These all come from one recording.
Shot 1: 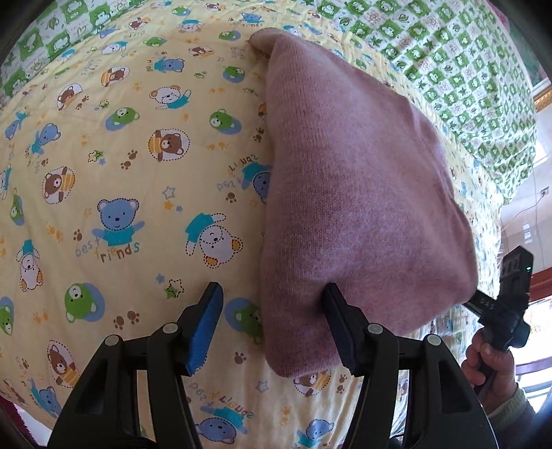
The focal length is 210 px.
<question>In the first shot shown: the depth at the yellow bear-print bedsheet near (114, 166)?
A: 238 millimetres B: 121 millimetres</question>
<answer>B: 121 millimetres</answer>
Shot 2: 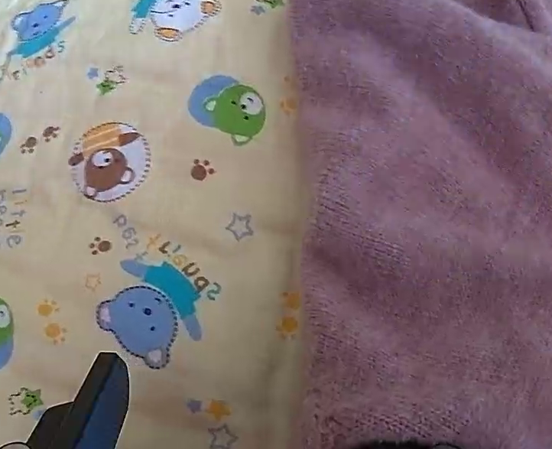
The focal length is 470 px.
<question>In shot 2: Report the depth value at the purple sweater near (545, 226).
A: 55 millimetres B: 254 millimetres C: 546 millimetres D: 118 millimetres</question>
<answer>D: 118 millimetres</answer>
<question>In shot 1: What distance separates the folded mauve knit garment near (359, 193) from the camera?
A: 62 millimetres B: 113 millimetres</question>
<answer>B: 113 millimetres</answer>
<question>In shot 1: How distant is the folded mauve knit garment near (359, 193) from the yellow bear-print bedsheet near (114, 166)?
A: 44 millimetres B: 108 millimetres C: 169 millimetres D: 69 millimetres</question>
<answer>C: 169 millimetres</answer>
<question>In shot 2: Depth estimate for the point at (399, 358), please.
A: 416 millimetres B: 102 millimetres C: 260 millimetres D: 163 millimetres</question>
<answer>B: 102 millimetres</answer>
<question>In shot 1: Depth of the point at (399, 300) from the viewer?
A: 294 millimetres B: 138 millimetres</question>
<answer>B: 138 millimetres</answer>
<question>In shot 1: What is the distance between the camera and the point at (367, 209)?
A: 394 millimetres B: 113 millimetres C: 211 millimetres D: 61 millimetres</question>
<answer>B: 113 millimetres</answer>
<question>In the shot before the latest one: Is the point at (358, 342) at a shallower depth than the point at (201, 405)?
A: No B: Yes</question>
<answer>B: Yes</answer>
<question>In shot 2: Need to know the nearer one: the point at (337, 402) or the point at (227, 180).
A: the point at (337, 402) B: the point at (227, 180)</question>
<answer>A: the point at (337, 402)</answer>
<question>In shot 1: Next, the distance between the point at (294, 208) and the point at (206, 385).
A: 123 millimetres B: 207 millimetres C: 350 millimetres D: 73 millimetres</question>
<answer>A: 123 millimetres</answer>
